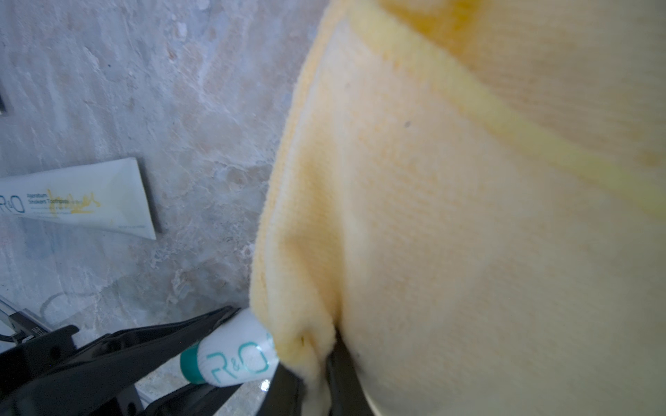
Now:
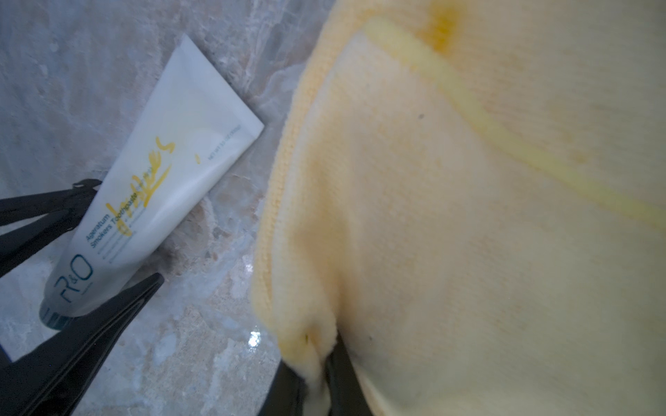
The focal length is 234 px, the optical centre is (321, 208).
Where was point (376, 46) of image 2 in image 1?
moved
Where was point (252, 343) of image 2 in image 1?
hidden
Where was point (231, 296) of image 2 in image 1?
hidden
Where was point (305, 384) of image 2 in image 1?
on the gripper
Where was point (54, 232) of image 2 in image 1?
moved
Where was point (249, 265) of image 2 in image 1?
hidden
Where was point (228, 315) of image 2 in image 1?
hidden
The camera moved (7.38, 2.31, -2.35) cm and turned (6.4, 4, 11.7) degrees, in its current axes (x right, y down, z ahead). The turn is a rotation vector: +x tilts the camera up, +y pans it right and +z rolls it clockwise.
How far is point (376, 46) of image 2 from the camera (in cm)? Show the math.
Same point in image 1: it moved, so can't triangulate
Depth by eye: about 6.5 cm
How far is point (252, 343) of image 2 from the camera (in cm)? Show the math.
Same point in image 1: hidden, so can't triangulate
Depth by eye: about 14.4 cm
